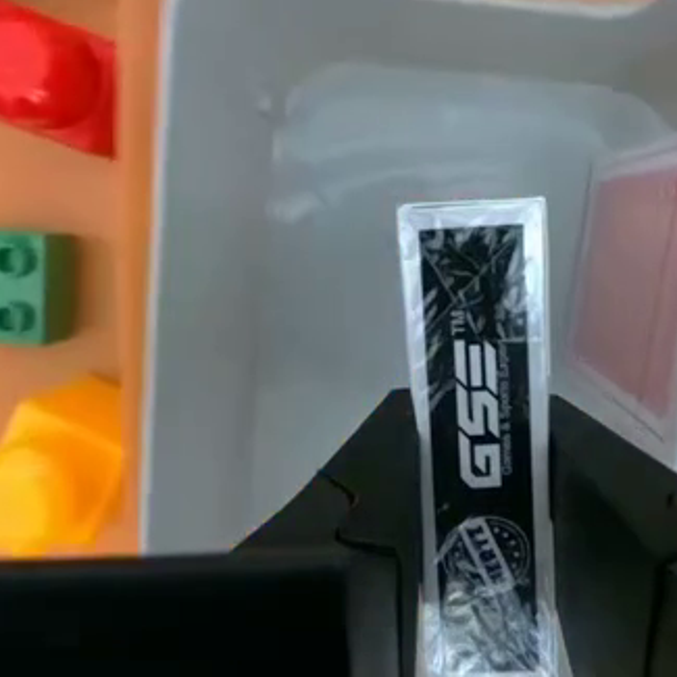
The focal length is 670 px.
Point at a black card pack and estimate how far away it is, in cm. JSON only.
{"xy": [469, 242], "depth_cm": 8.7}
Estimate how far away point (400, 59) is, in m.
0.197
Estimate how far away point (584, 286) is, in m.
0.203
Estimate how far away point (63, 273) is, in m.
0.198
